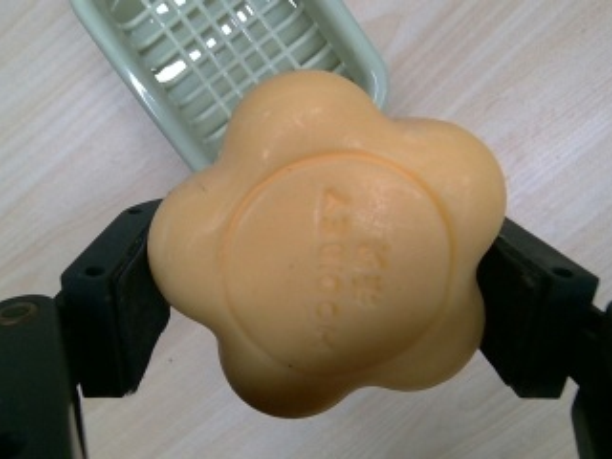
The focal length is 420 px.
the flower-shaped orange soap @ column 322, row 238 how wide 0.066 metres, roughly.
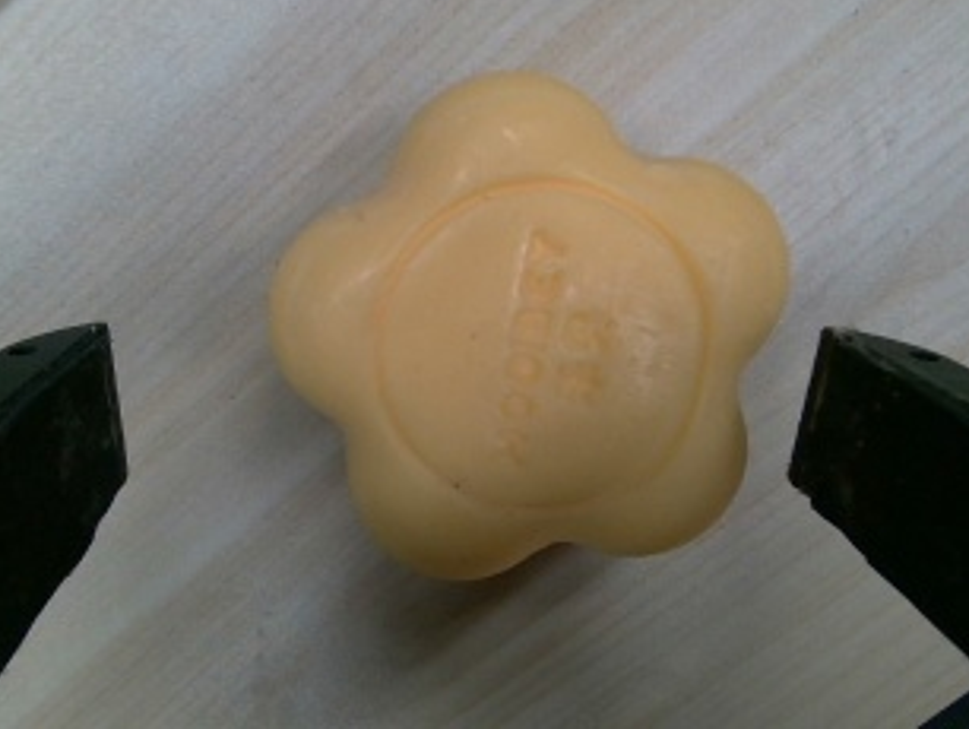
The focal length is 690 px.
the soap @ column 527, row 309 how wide 0.060 metres, roughly.
